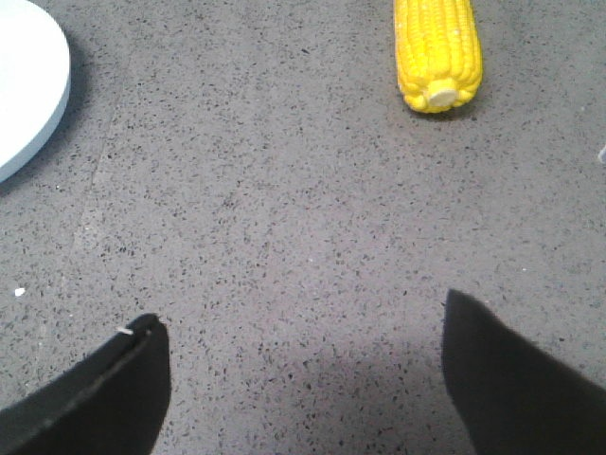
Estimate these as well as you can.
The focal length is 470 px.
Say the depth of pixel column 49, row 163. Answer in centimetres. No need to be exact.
29
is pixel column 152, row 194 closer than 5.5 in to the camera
No.
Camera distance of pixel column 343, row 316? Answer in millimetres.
244
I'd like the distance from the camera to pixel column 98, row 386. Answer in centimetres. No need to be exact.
8
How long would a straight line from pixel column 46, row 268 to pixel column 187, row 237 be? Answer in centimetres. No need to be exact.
8
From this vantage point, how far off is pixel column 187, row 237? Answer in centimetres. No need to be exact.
27
